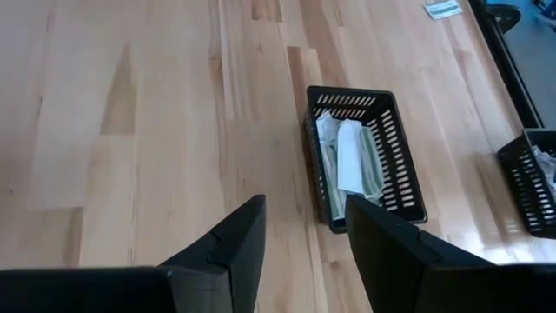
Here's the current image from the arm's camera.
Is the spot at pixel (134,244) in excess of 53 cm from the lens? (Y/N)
N.
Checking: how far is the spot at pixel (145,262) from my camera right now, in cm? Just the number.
25.2
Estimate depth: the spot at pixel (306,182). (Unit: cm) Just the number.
32.3
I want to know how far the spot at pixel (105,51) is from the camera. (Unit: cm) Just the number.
30.5
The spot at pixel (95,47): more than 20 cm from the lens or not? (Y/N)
Y.
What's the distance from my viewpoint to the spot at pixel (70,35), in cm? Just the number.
30.0
